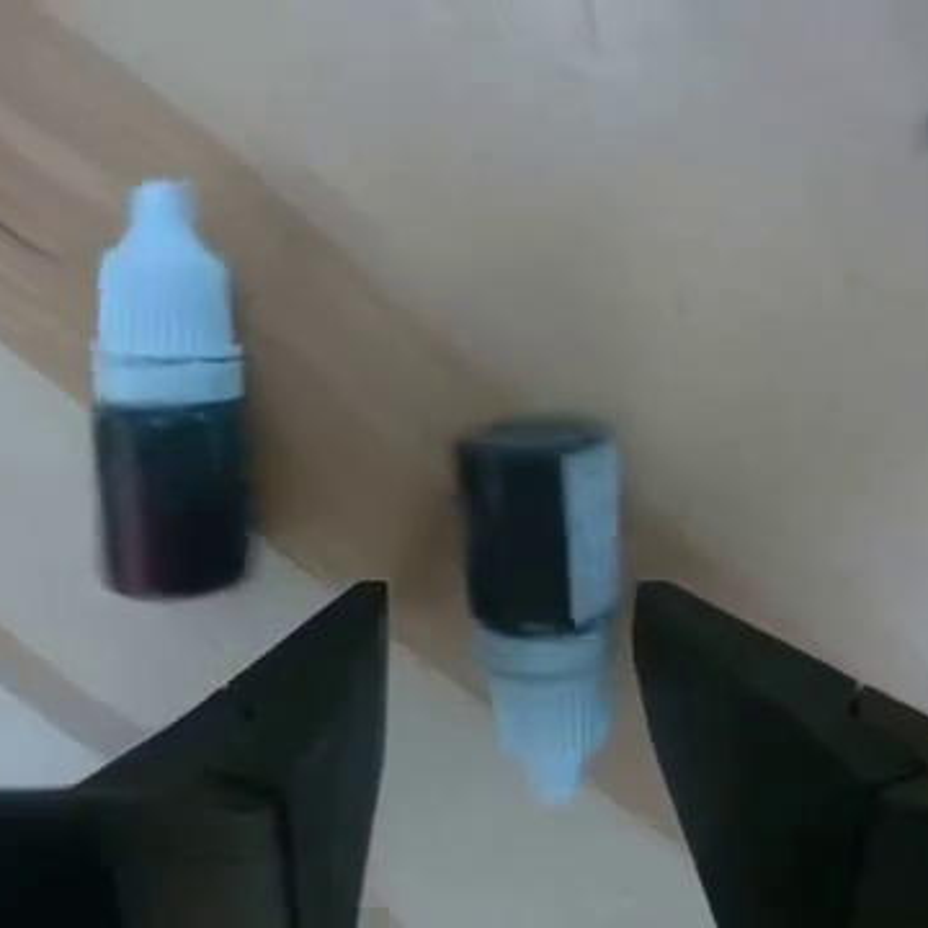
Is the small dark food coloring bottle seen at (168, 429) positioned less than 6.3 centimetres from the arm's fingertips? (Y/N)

Y

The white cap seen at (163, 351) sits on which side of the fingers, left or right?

left

